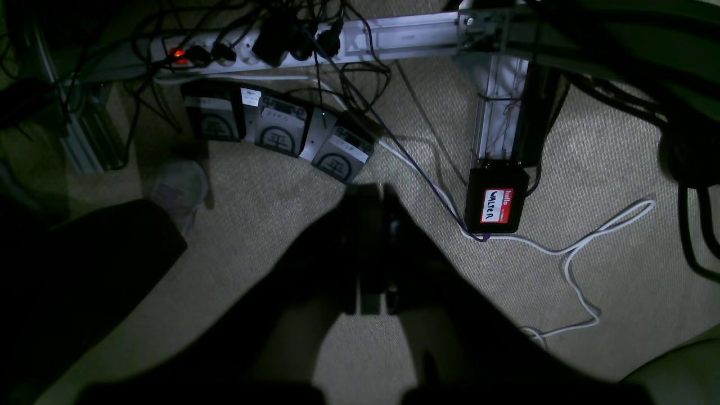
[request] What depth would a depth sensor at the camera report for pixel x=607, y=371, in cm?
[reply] approx. 96.2 cm
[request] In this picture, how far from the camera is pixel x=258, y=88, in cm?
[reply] approx. 54.9 cm
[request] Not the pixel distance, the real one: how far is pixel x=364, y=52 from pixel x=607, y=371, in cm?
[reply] approx. 119.3 cm
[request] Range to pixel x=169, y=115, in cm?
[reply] approx. 59.7 cm
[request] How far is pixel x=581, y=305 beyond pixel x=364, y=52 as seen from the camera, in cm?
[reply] approx. 34.8 cm
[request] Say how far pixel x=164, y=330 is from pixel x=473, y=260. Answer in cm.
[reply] approx. 98.0 cm
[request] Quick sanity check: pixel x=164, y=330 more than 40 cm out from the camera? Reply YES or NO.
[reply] YES
